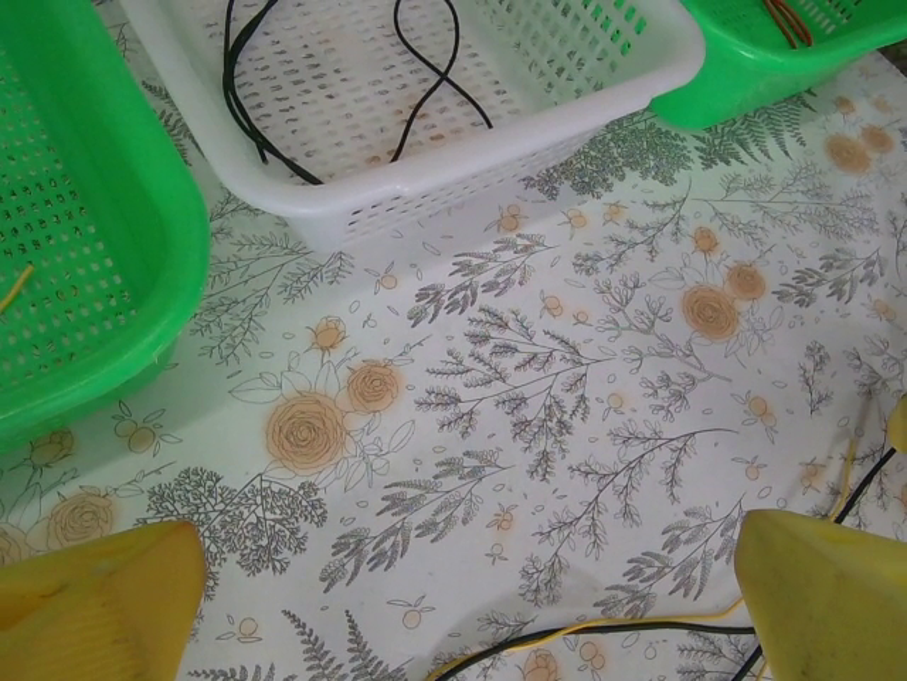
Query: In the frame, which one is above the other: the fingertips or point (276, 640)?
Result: the fingertips
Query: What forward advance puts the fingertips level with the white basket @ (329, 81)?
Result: 33.5 cm
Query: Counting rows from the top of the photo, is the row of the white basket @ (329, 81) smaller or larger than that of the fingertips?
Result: smaller
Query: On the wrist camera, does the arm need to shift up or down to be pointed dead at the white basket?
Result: up
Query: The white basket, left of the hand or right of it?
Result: left
